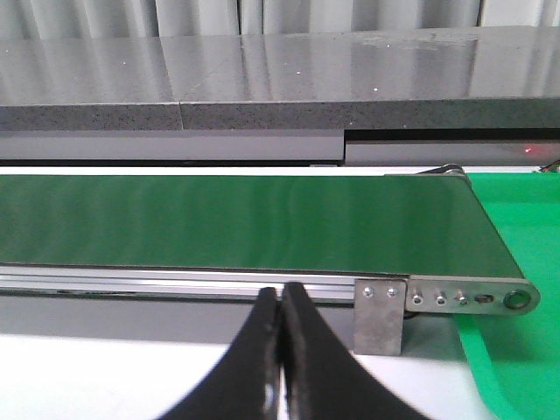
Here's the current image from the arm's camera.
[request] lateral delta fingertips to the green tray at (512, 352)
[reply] right: 164 mm
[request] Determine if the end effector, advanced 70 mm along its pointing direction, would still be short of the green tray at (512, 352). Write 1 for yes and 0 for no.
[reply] 1
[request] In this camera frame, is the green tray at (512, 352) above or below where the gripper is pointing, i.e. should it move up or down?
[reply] down
